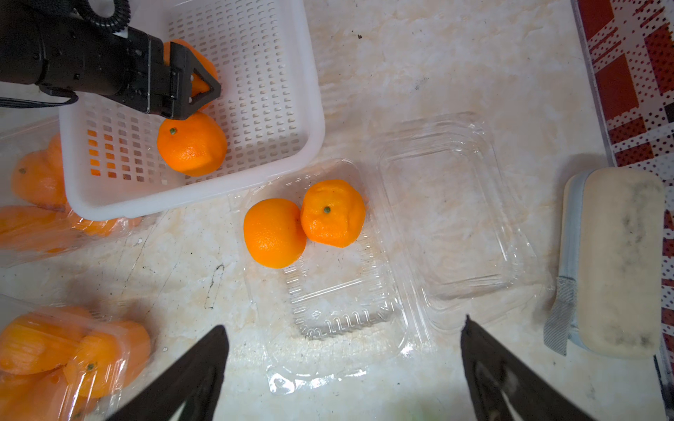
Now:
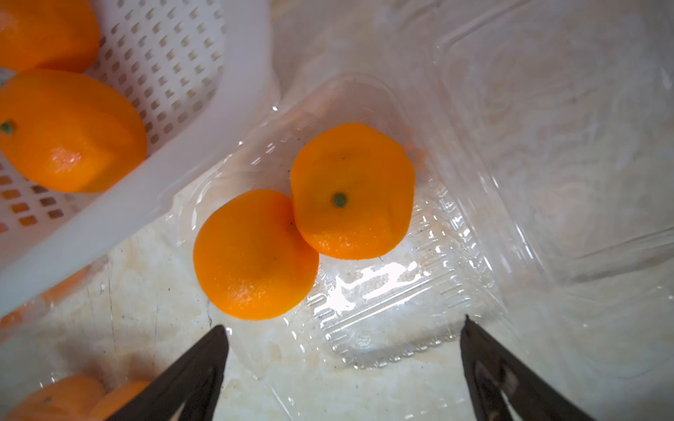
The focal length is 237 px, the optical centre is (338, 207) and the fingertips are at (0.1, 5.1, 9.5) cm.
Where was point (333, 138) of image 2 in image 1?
[331, 181]
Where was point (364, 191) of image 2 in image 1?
[339, 209]
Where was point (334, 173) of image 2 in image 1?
[327, 197]
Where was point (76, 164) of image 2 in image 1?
[194, 157]
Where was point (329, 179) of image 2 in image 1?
[324, 199]
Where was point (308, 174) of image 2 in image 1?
[314, 195]
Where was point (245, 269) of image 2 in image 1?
[273, 227]
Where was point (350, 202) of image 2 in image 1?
[331, 212]
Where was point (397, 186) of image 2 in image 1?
[355, 212]
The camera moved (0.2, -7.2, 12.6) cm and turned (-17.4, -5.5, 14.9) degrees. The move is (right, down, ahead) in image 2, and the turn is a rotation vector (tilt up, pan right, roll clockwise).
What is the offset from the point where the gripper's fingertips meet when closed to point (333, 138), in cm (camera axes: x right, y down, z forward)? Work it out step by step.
In image 1: (331, 181)
Lens distortion: small
Corrected for the turn = (331, 181) rotated by (17.4, 5.5, -14.9) degrees = (337, 104)
Disparity in y = 104 - 138 = -34 px
Pixels from centre = 104 - 207 = -103 px
Depth = (focal length · move down - pixels from centre · move ahead) / disparity = (237 · (-7.2) - (-103) · 12.6) / (-34) = (-1706.4 - (-1297.8)) / (-34) = -408.6 / (-34) = 12.0 cm
Right of the camera ≈ -0.3 cm
Down from the camera ≈ -3.3 cm
Offset = (right, down, depth) - fingertips = (-0.3, -3.3, 12.0) - (0.1, 5.1, 9.5) = (-0.4, -8.4, 2.5) cm
If I closed now, would that point be between the fingertips? no
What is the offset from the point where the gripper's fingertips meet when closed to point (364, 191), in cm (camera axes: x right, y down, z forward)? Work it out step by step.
In image 1: (339, 209)
Lens distortion: small
Corrected for the turn = (339, 209) rotated by (17.4, 5.5, -14.9) degrees = (353, 132)
Disparity in y = 132 - 191 = -59 px
Pixels from centre = 132 - 207 = -75 px
Depth = (focal length · move down - pixels from centre · move ahead) / disparity = (237 · (-7.2) - (-75) · 12.6) / (-59) = (-1706.4 - (-945)) / (-59) = -761.4 / (-59) = 12.9 cm
Right of the camera = (x - centre x) · depth / focal length = (364 - 338) · 12.9 / 237 = 1.4 cm
Down from the camera = (y - centre y) · depth / focal length = (191 - 207) · 12.9 / 237 = -0.9 cm
Offset = (right, down, depth) - fingertips = (1.4, -0.9, 12.9) - (0.1, 5.1, 9.5) = (1.3, -6.0, 3.4) cm
If I closed now, would that point be between the fingertips? no
